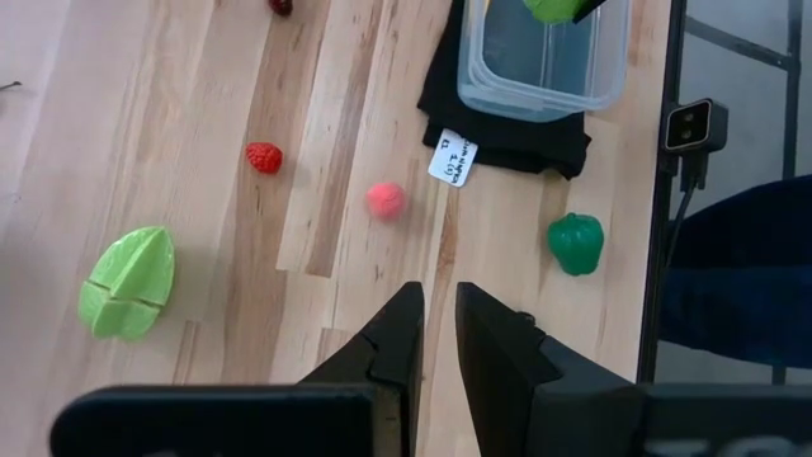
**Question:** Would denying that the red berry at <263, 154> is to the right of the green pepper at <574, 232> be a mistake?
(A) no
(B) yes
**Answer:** (A) no

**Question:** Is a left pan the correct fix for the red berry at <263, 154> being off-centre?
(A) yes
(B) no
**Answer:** (A) yes

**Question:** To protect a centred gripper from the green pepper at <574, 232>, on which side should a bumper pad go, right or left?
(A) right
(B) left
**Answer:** (A) right

